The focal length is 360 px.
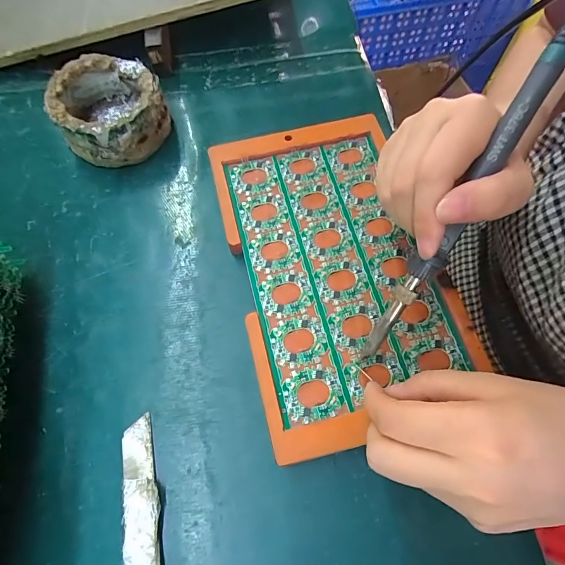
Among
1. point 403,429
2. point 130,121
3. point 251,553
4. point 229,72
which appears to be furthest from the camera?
point 229,72

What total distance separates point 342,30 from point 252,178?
0.21 metres

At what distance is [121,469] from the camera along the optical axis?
0.21 m

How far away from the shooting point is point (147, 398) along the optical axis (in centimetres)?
23.0

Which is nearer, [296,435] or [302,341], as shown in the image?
[296,435]

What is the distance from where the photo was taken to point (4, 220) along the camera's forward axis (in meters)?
0.28

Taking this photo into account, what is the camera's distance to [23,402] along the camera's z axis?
0.23 m

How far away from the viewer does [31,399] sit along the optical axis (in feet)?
0.75

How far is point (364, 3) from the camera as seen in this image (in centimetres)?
90.1

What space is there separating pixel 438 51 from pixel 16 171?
1094 millimetres

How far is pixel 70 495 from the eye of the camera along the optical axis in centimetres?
20.7

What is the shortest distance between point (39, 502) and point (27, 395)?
64 mm

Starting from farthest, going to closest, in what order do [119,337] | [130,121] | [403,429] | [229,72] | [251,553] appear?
[229,72] → [130,121] → [119,337] → [251,553] → [403,429]

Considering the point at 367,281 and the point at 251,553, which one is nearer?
the point at 251,553

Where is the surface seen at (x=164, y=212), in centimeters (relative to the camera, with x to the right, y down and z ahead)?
(-9.2, -5.5, 28.8)

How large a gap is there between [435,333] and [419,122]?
0.13m

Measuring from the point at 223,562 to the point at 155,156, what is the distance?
0.29 metres

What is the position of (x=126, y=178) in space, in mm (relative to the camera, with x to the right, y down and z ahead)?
(-128, -85, 303)

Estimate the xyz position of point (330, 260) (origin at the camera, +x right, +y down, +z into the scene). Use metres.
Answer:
(0.034, -0.015, 0.256)

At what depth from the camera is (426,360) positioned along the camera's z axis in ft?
0.74

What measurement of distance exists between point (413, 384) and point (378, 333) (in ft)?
0.12

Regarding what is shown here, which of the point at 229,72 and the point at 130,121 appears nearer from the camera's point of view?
the point at 130,121

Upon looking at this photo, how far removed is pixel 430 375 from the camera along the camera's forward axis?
192 mm
